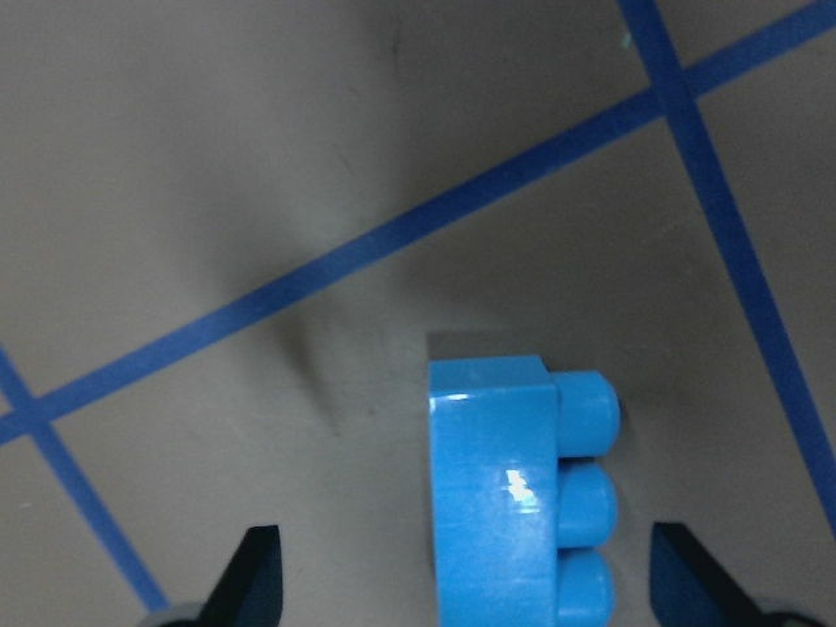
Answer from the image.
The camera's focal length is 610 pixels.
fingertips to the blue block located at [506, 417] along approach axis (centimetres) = 1.8
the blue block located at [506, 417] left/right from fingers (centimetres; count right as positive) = 1.2
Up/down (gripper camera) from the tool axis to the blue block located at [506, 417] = up
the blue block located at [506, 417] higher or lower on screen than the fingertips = higher
